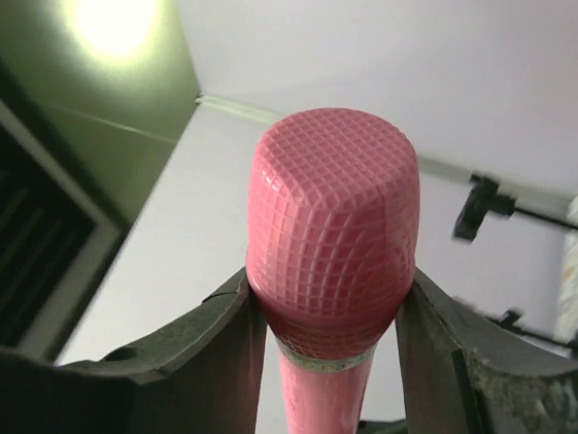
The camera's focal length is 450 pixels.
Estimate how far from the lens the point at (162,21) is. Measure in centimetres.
109.0 centimetres
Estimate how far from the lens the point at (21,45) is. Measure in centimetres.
139.4 centimetres
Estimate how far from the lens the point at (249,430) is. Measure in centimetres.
11.4 centimetres
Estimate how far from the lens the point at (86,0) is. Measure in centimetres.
112.9 centimetres
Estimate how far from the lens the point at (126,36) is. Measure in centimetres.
117.8 centimetres
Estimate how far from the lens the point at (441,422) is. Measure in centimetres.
8.1 centimetres
